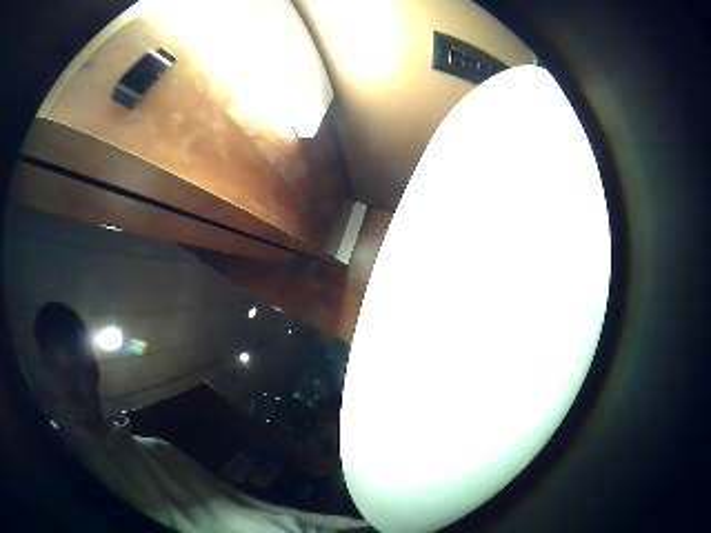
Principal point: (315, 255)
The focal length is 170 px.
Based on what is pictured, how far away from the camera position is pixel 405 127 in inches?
11.87

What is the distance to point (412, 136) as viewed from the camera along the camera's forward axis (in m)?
0.32

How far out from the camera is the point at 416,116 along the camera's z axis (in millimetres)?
257

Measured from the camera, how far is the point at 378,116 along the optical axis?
0.30 m

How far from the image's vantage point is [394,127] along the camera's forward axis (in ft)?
1.03

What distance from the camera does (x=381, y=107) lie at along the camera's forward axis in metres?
0.27
